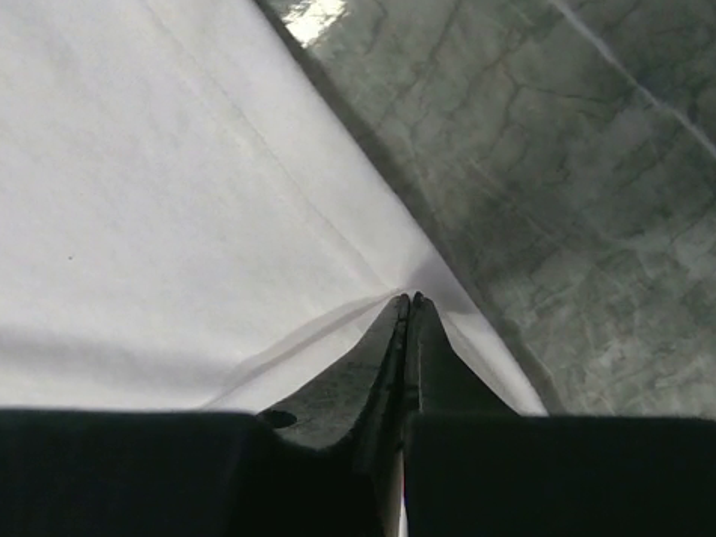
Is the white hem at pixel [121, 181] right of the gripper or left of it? left
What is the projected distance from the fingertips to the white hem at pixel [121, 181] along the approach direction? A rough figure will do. around 25mm
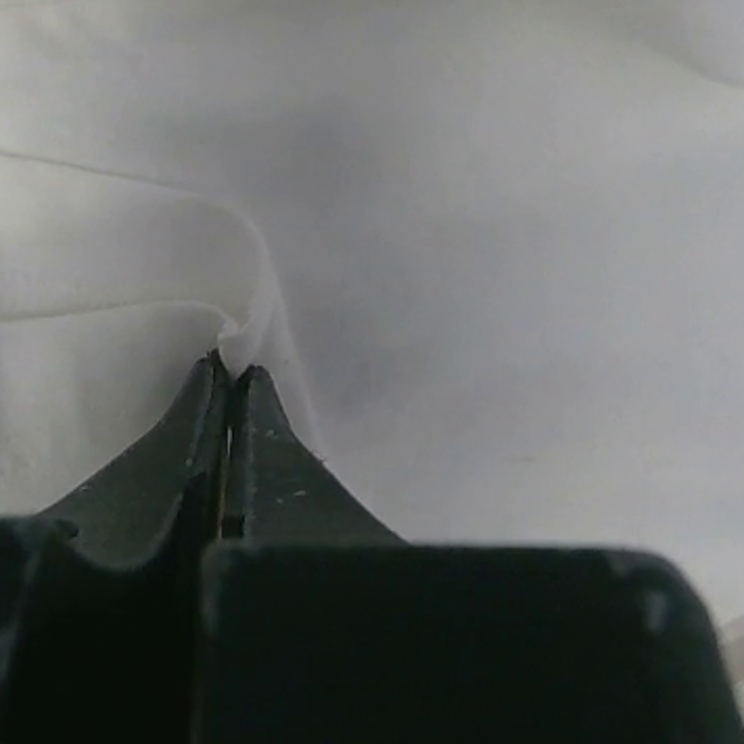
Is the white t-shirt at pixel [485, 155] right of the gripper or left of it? right
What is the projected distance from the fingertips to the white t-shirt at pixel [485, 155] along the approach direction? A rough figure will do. around 40mm
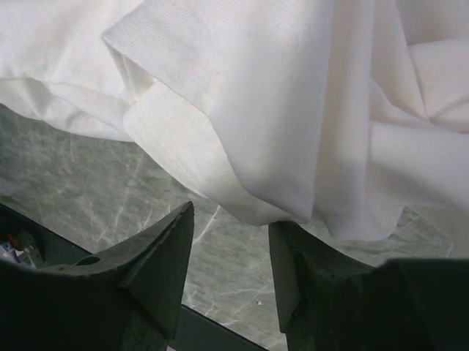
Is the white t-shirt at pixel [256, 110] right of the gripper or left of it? right
